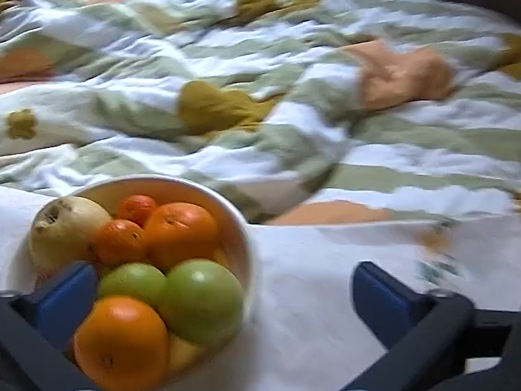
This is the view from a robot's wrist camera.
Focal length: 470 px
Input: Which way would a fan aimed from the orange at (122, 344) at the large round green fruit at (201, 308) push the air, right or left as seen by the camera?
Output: right
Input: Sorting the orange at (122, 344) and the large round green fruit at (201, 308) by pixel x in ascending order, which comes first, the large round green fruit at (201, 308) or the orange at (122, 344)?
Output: the orange
